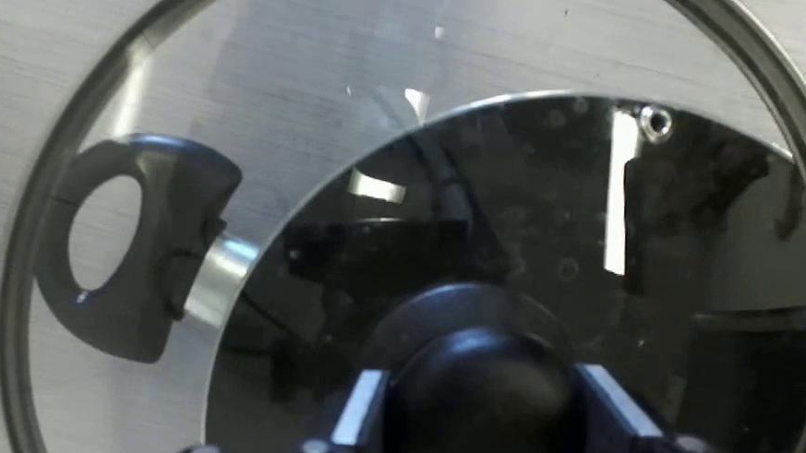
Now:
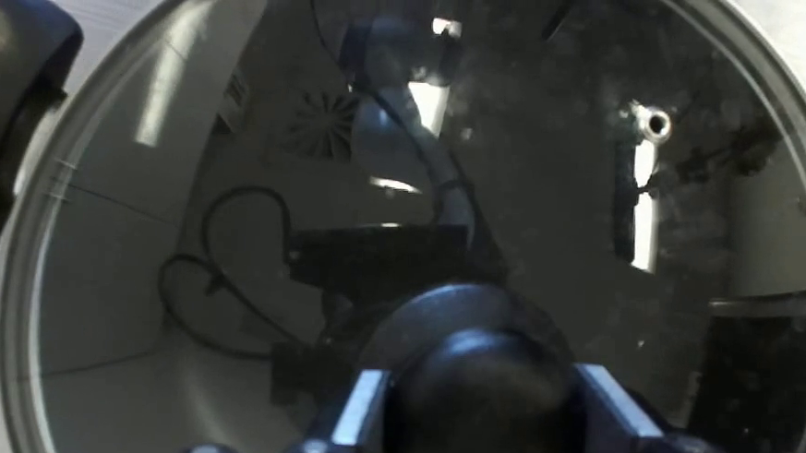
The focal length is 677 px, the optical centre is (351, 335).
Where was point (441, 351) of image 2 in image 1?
moved
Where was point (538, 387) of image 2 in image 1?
moved
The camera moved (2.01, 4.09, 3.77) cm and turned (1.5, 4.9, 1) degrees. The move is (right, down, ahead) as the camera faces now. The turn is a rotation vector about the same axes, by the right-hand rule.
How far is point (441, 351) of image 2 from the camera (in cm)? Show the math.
In image 1: it moved, so can't triangulate
Estimated depth ≈ 15.4 cm
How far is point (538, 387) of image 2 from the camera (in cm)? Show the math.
In image 1: it moved, so can't triangulate
Estimated depth ≈ 15.4 cm
